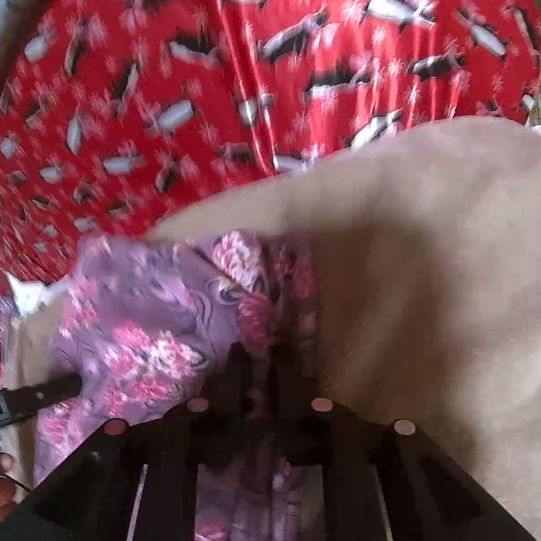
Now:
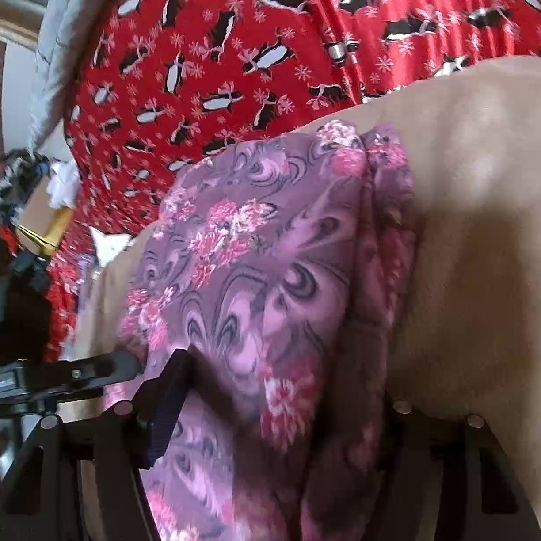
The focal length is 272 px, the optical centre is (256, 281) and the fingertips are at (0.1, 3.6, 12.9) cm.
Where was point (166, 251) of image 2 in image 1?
[79, 356]
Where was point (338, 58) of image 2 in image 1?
[248, 117]
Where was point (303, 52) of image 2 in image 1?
[210, 108]
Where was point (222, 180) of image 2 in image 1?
[122, 284]
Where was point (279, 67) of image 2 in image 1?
[182, 125]
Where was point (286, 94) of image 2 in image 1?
[189, 154]
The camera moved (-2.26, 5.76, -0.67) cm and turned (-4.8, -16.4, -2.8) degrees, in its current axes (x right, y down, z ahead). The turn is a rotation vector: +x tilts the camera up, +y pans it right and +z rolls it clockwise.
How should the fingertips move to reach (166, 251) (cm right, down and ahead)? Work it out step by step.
Match in image 1: (79, 356)
Lens distortion: too large to triangulate
Depth ≈ 19.4 cm
Right of the camera ≈ -6.7 cm
Down from the camera ≈ -2.2 cm
From the fingertips = (right, down, depth) - fingertips = (-6.7, -2.2, 19.4) - (0.1, 3.6, 12.9) = (-6.8, -5.8, 6.5) cm
Between the fingers? no
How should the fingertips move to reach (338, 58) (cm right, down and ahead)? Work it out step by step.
Match in image 1: (248, 117)
Lens distortion: too large to triangulate
Depth ≈ 18.3 cm
Right of the camera ≈ 7.7 cm
Down from the camera ≈ -21.0 cm
From the fingertips = (right, down, depth) - fingertips = (7.7, -21.0, 18.3) - (0.1, 3.6, 12.9) = (7.6, -24.6, 5.4) cm
Between the fingers? no
